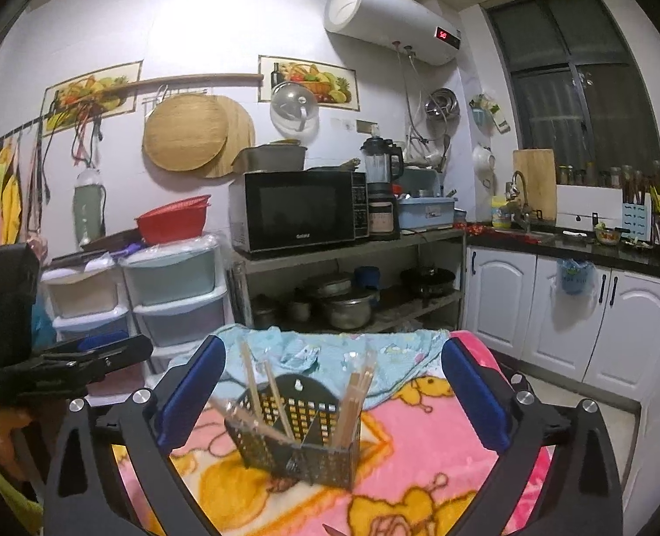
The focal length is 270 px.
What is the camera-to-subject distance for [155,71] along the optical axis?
0.787 metres

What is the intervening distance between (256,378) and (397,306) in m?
0.901

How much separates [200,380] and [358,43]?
186.9 centimetres

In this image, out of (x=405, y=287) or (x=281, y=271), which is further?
(x=405, y=287)

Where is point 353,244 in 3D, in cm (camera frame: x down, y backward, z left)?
(-9.1, -102.3, -9.0)

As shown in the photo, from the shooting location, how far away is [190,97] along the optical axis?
35.02 inches

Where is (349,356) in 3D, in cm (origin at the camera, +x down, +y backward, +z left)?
(20.5, -59.6, -4.4)

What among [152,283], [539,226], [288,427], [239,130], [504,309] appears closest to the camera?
[288,427]

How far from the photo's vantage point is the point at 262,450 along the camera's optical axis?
0.982 feet

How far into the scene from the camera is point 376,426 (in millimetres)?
412

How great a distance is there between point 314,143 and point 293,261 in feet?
2.336

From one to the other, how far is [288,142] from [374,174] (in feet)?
1.395

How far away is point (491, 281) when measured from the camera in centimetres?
126.0

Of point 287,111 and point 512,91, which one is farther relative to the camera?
point 512,91

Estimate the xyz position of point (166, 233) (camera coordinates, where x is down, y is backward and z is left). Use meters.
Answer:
(-0.108, -0.730, 0.516)

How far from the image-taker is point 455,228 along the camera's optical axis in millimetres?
1335

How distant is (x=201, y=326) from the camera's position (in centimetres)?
83.5

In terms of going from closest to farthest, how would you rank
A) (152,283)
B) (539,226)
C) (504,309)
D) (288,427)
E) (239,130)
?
(288,427) → (152,283) → (239,130) → (504,309) → (539,226)

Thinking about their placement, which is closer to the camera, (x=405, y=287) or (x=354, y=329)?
(x=354, y=329)

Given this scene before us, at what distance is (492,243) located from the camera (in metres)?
1.217

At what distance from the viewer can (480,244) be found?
4.225 feet

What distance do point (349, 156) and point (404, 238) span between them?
57.0 cm

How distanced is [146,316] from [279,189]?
62.4 centimetres
